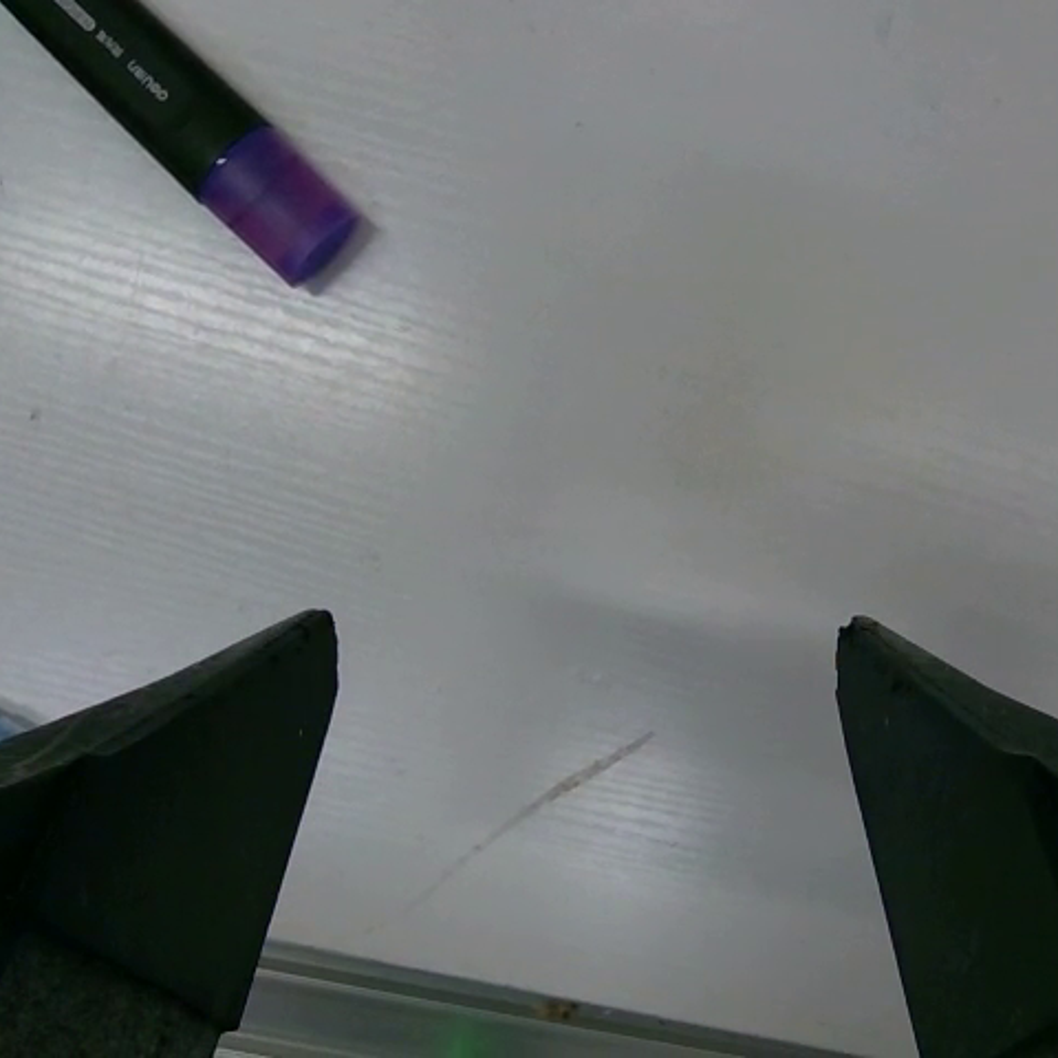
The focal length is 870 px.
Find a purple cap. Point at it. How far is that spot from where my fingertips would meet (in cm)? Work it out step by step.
Where the fingertips would meet: pixel (582, 634), depth ~ 14.9 cm
Purple cap: pixel (261, 188), depth ~ 21.8 cm
Forward = object depth - fingertip depth = 21.8 - 14.9 = 6.9 cm
Right of the fingertips ~ -8.4 cm
Down from the fingertips ~ -10.4 cm
Straight-line distance = sqrt(forward**2 + right**2 + down**2) = sqrt(6.9**2 + (-8.4)**2 + (-10.4)**2) = 15.0 cm
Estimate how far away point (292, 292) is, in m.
0.235
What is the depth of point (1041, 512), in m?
0.252
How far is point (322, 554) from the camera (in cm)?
24.4
